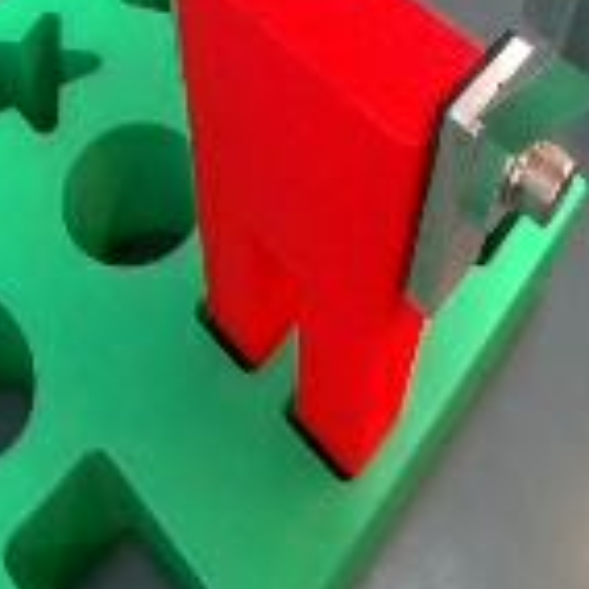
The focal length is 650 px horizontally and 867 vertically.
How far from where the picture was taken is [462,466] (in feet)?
0.796

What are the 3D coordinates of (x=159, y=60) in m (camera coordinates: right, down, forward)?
(-0.055, -0.071, 0.260)

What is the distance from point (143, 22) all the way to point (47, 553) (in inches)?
6.47

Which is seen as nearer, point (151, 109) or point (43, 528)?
point (43, 528)

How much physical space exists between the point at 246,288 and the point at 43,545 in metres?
0.084

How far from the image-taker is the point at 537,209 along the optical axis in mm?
112

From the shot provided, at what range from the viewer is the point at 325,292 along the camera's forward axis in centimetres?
15.0

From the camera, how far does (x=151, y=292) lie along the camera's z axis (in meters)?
0.211

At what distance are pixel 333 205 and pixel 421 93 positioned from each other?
0.027m

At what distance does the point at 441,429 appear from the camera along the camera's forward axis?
0.725 feet

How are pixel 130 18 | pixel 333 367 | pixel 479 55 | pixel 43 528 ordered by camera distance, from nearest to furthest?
pixel 479 55 → pixel 333 367 → pixel 43 528 → pixel 130 18

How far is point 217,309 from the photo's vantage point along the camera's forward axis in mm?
201

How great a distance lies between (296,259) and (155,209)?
0.136 m

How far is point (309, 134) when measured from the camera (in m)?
0.126

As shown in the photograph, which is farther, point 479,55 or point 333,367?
point 333,367

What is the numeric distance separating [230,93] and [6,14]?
0.179 metres

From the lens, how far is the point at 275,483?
185 mm

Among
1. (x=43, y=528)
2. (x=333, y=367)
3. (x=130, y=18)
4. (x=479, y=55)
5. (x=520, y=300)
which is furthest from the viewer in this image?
(x=130, y=18)

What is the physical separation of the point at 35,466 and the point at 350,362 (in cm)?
9.4

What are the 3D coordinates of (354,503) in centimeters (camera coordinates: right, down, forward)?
(1.7, 4.4, 18.3)

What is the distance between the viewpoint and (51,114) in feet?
0.959

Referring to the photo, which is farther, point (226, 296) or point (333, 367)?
point (226, 296)

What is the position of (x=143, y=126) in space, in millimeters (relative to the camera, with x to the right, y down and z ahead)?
(-58, -48, 246)
